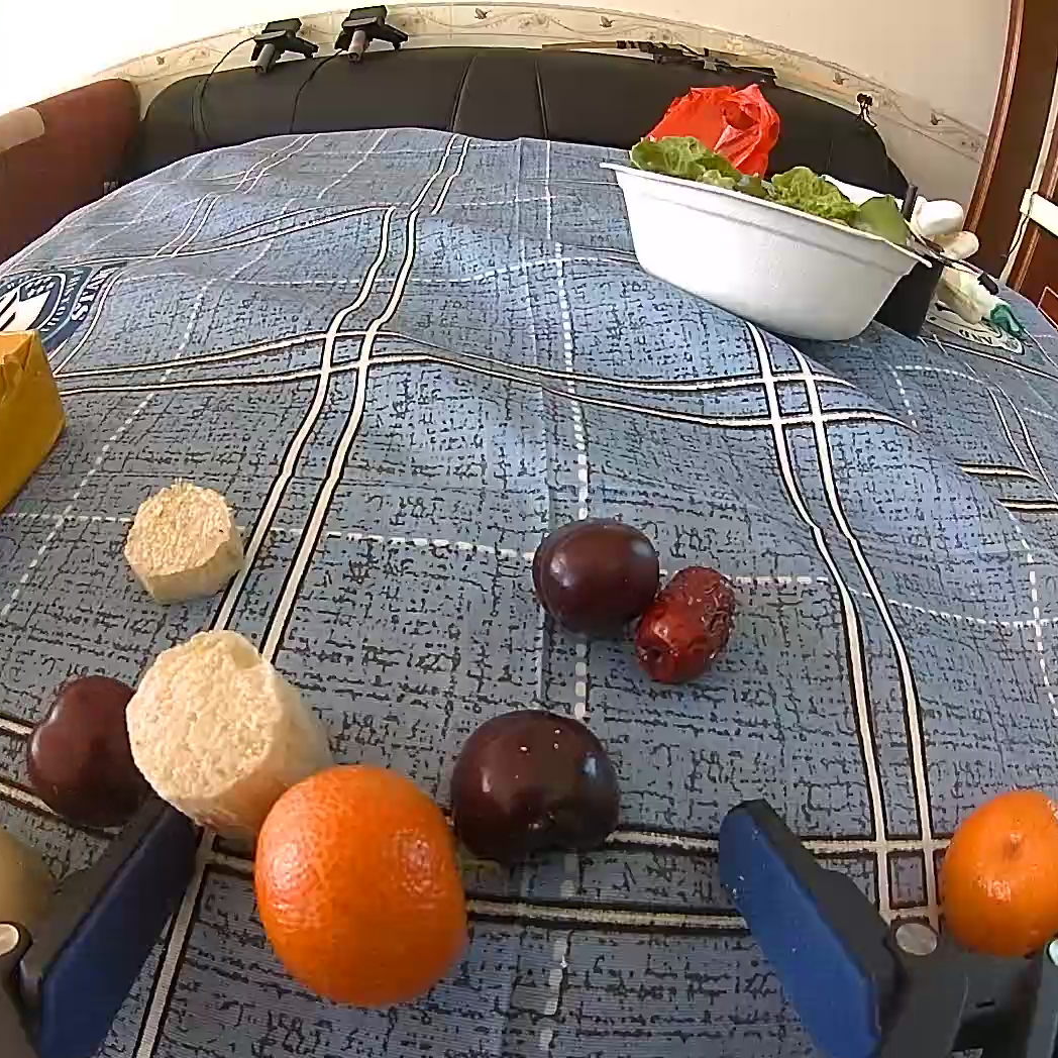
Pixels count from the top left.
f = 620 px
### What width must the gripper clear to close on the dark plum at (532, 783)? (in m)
0.028 meters

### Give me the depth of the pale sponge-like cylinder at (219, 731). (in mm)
92 millimeters

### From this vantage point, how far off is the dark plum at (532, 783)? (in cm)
9.9 centimeters

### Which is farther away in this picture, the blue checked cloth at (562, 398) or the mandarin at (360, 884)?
the blue checked cloth

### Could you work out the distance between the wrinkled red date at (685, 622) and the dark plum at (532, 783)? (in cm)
4.9 centimeters

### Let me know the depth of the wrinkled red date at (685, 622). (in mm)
122 millimeters

